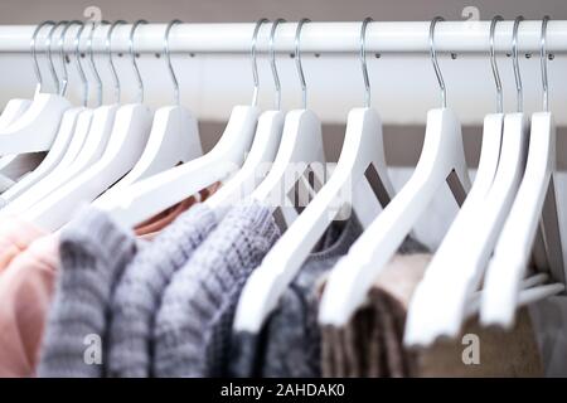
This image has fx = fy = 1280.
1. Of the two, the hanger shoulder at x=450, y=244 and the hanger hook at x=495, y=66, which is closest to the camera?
The hanger shoulder.
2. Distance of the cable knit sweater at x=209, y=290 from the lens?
Around 37.1 inches.
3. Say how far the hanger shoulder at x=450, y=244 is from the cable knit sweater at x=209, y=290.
Around 7.3 inches.
